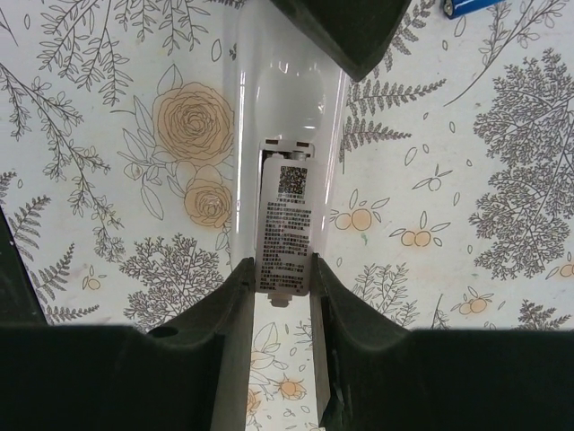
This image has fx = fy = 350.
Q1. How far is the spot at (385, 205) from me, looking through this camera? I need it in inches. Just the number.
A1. 7.4

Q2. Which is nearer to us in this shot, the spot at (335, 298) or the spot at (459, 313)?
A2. spot at (335, 298)

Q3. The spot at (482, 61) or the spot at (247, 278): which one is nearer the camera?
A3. spot at (247, 278)

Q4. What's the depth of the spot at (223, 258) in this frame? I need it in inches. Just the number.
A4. 7.9

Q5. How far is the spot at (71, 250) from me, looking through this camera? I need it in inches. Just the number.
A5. 7.9

